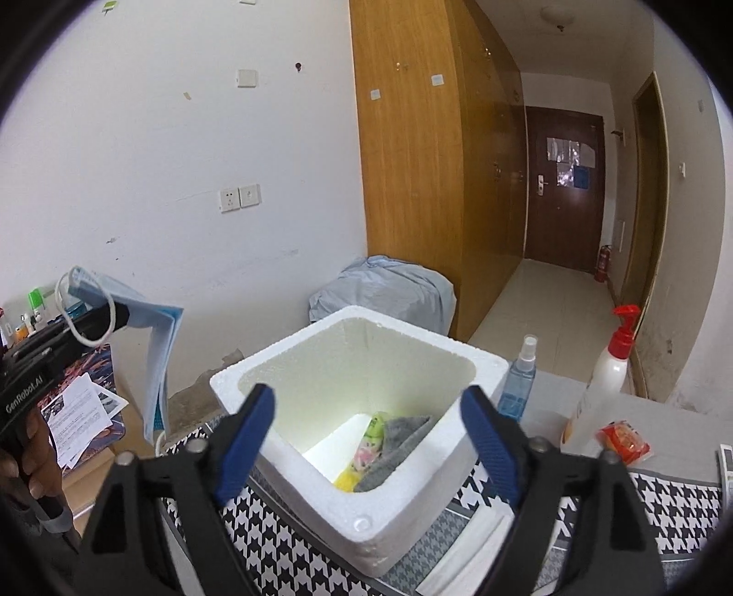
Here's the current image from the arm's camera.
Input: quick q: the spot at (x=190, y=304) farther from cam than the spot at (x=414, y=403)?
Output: Yes
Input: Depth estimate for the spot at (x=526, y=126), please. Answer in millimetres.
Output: About 2475 millimetres.
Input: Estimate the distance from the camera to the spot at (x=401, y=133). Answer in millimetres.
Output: I'd estimate 1189 millimetres.
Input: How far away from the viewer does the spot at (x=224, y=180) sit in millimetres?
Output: Depth: 874 millimetres.
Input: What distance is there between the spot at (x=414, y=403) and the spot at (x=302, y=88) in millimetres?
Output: Just about 1365 millimetres.
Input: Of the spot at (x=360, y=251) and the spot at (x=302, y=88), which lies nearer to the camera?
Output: The spot at (x=302, y=88) is in front.
